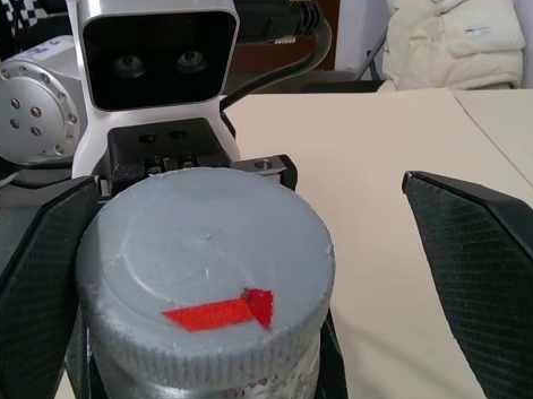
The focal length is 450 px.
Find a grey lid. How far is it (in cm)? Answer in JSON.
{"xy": [188, 237], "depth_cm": 8.1}
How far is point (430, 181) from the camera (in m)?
0.09
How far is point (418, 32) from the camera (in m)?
1.00
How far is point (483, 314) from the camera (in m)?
0.07
